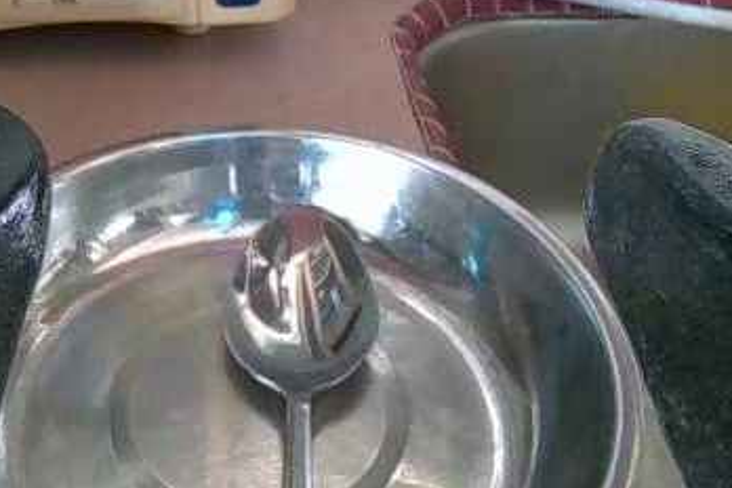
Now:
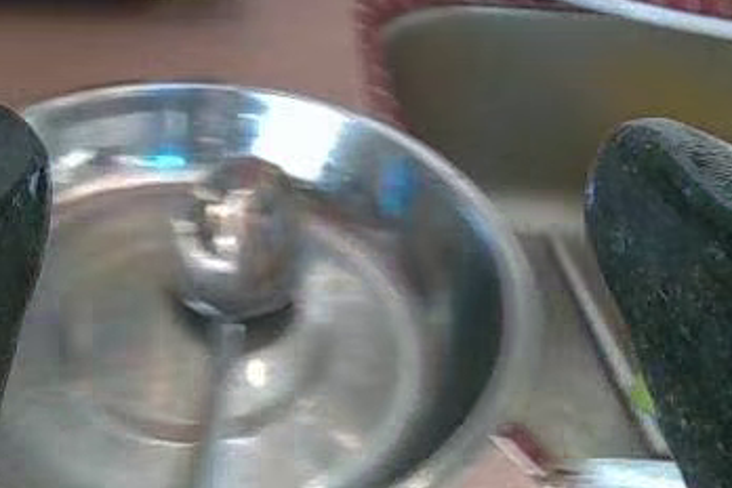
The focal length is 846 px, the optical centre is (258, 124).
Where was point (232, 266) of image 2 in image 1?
[296, 331]
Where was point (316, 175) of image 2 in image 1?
[379, 226]
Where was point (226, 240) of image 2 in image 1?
[287, 302]
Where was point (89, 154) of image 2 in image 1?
[133, 216]
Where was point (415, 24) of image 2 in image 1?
[455, 43]
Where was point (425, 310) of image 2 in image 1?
[516, 373]
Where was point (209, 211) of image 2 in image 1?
[266, 270]
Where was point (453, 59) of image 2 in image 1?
[497, 77]
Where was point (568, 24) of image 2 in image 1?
[617, 32]
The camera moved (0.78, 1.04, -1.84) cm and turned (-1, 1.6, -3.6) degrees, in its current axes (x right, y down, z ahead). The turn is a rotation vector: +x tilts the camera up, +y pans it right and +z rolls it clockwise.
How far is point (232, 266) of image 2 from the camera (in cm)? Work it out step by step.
In image 1: (296, 331)
Lens distortion: small
Without the rotation = (296, 331) rotated by (1, -1.6, 3.6) degrees = (260, 317)
Shift in y = 317 - 266 = 51 px
Pixels from centre = 317 - 124 = 193 px
Depth = (focal length × move down - pixels from centre × move ahead) / shift = (846 × 1.04 - 193 × (-1.84)) / 51 = (879.84 - (-355.12)) / 51 = 1234.96 / 51 = 24.2 cm
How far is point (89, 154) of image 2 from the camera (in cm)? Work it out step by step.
In image 1: (133, 216)
Lens distortion: small
Without the rotation = (133, 216) rotated by (1, -1.6, 3.6) degrees = (104, 193)
Shift in y = 193 - 154 = 39 px
Pixels from centre = 193 - 124 = 69 px
Depth = (focal length × move down - pixels from centre × move ahead) / shift = (846 × 1.04 - 69 × (-1.84)) / 39 = (879.84 - (-126.96)) / 39 = 1006.8 / 39 = 25.8 cm
